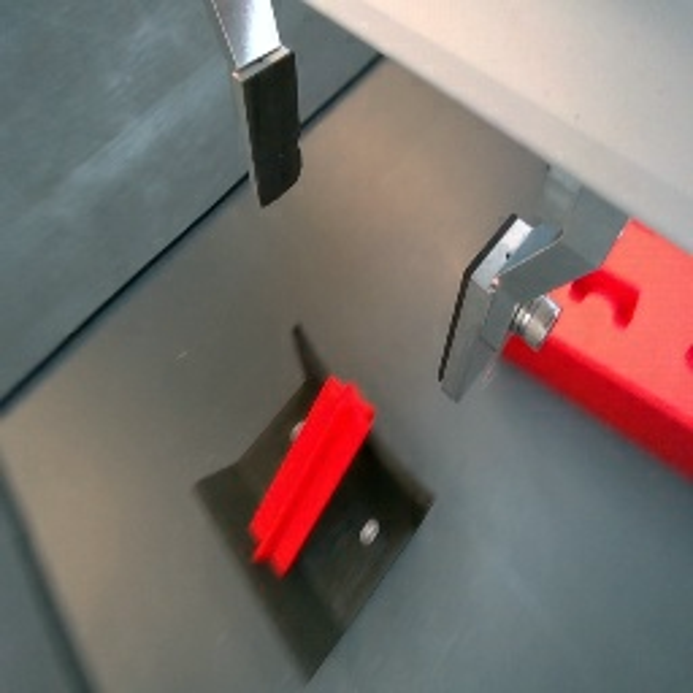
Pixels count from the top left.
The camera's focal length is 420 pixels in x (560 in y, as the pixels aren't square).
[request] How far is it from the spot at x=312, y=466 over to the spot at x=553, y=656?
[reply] roughly 18.4 cm
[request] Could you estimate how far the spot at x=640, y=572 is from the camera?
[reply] roughly 28.5 cm
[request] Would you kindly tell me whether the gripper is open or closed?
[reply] It is open.
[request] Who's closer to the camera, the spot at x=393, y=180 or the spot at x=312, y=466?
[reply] the spot at x=312, y=466
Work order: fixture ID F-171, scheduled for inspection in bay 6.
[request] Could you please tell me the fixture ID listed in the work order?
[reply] The fixture ID listed is F-171.
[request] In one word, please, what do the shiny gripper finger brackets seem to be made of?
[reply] Metal
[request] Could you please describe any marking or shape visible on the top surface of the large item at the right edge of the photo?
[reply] It has a curved, hook-like recess cut into its top surface.
